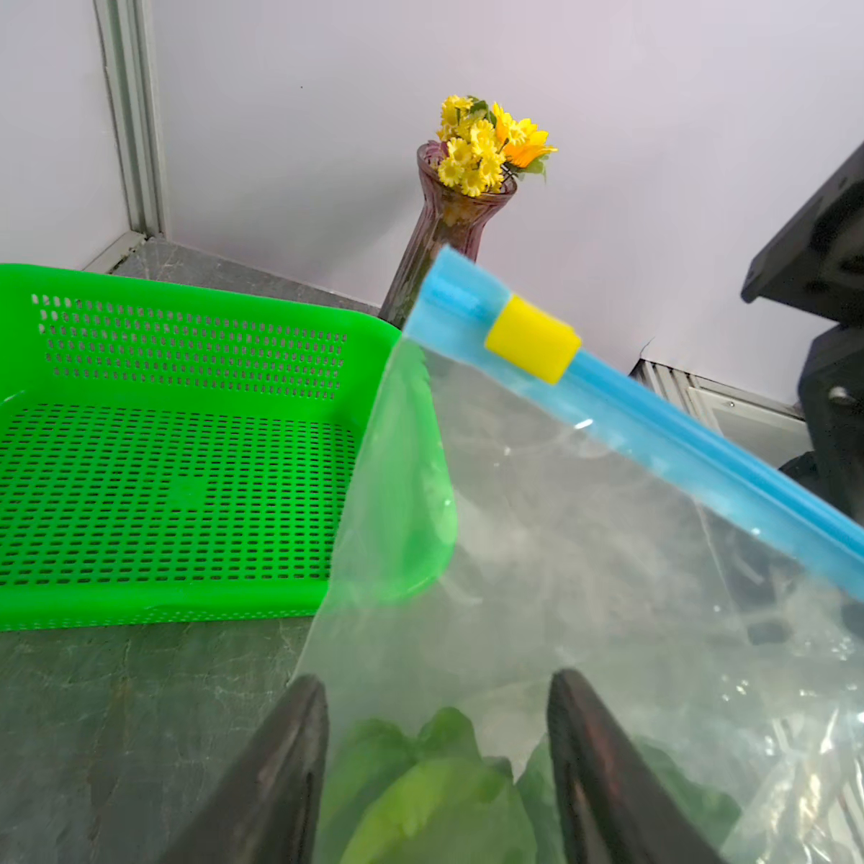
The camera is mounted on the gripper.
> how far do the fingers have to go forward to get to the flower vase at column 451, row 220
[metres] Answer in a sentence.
The gripper's remaining advance to be level with the flower vase at column 451, row 220 is 0.419 meters.
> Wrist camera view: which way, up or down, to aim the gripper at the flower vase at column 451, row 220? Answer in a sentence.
Aiming the end effector at the flower vase at column 451, row 220 requires, in the camera image, a move up.
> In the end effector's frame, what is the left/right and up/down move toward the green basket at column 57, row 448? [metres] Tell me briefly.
Shift 0.297 meters left and 0.101 meters down.
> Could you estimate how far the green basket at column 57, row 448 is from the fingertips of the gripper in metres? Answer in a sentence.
Measured at the fingertips, my distance to the green basket at column 57, row 448 is 0.417 meters.
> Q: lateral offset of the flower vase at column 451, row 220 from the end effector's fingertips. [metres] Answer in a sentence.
In the left-right direction, the flower vase at column 451, row 220 is displaced from the claw by 0.019 meters right.
